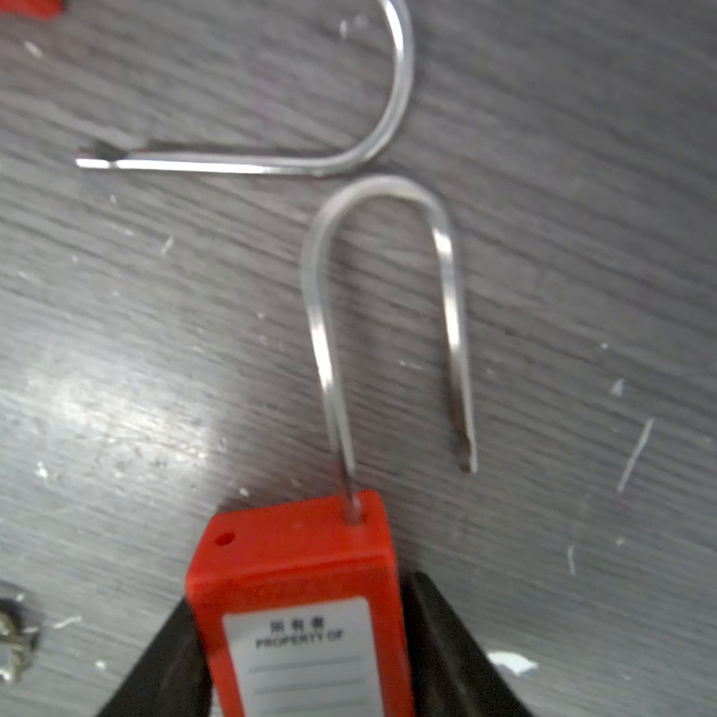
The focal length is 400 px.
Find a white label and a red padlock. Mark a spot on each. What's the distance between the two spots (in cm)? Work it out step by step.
White label: pixel (302, 650), depth ≈ 7.4 cm
Red padlock: pixel (290, 581), depth ≈ 7.1 cm
Gap across the image ≈ 1.4 cm
Depth gap = 7.4 - 7.1 = 0.3 cm
Total distance = sqrt(gap across the image^2 + depth gap^2) = sqrt(1.4^2 + 0.3^2) = 1.4 cm
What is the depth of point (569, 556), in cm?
9.3
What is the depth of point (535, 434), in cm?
8.6
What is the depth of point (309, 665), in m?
0.075
